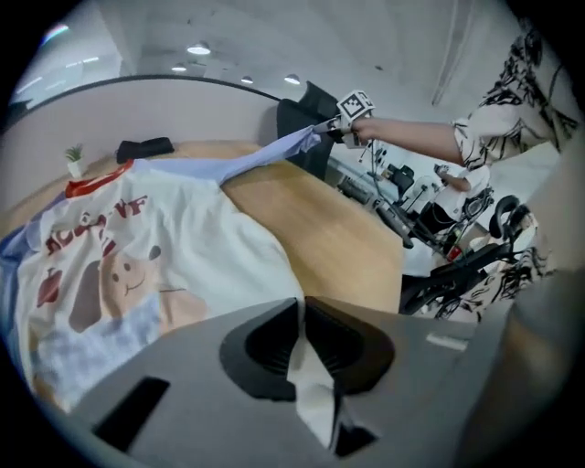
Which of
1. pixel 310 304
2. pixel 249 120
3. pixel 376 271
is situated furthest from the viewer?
pixel 249 120

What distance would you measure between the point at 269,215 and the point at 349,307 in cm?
20.0

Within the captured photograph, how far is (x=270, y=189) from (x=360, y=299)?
287 mm

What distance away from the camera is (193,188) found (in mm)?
209

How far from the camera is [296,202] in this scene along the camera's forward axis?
12.28 inches

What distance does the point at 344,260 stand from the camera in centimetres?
22.8

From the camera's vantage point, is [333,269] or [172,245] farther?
[333,269]

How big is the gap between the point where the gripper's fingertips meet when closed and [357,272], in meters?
0.144

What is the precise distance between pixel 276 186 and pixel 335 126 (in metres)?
0.268

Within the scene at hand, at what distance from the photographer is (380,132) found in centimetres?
29.4

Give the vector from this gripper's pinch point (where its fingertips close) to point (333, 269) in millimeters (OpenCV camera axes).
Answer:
(48, 5, 97)

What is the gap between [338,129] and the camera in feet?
1.170

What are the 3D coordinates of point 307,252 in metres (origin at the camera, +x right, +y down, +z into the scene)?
(0.016, 0.033, 0.213)

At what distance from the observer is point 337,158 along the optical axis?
1138mm

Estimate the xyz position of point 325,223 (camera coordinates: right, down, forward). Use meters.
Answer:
(0.061, -0.018, 0.292)

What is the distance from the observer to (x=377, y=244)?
0.306 meters

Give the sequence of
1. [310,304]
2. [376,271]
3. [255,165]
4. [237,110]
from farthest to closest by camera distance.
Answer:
[237,110] → [255,165] → [376,271] → [310,304]

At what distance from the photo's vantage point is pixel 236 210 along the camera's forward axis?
8.01 inches

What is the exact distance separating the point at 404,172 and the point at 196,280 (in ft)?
10.895

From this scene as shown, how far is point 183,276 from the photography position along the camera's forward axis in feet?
0.420

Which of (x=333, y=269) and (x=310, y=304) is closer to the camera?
(x=310, y=304)

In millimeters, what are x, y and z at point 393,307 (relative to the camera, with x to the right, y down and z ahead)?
(160, 127, 186)

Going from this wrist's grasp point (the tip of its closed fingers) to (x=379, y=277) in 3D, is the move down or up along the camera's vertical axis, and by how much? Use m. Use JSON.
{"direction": "down", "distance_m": 0.031}

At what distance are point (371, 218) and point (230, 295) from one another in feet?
1.376

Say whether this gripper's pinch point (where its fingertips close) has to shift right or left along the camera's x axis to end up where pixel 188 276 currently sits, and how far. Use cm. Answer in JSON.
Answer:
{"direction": "left", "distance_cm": 13.2}

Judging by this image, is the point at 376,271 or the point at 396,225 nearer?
the point at 376,271

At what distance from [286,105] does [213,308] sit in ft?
2.658
